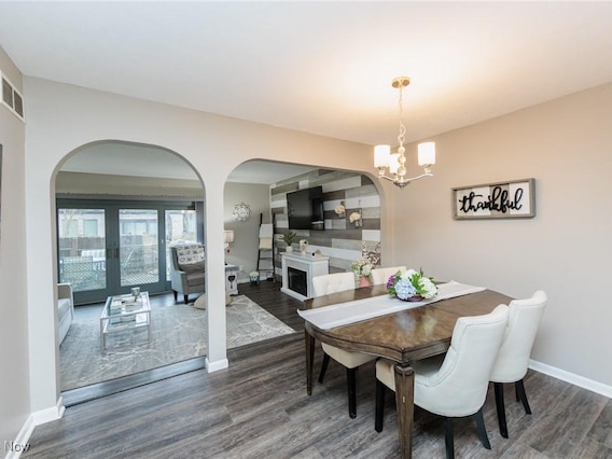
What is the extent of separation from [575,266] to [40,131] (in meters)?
4.52

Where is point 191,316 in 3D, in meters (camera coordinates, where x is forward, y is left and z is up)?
(4.37, 1.83, -1.39)

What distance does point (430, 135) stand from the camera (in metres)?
3.40

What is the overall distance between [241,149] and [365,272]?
1.84 m

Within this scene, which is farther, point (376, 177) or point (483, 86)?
point (376, 177)

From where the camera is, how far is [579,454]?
1621 millimetres

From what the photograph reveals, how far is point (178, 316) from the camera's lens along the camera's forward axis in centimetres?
439

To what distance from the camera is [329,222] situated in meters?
5.03

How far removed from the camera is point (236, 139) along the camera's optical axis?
2.85 meters

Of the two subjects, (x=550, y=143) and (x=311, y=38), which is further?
(x=550, y=143)

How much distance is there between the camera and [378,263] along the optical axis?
13.1ft

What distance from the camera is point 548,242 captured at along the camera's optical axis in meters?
2.46

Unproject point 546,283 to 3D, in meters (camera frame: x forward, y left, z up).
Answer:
(2.49, -2.30, -0.52)

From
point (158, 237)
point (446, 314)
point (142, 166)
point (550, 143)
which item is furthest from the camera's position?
point (158, 237)

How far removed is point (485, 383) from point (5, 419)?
113 inches

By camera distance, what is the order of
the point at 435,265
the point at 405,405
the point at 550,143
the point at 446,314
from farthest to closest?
the point at 435,265 > the point at 550,143 > the point at 446,314 > the point at 405,405

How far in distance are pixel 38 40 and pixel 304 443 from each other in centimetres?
303

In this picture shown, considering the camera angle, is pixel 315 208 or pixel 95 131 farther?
pixel 315 208

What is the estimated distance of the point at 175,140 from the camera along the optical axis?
101 inches

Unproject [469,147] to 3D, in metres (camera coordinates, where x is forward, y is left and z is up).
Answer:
(3.04, -1.89, 0.95)

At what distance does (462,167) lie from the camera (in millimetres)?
3109

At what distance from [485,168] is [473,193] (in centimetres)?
29

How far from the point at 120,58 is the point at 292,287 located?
444 centimetres
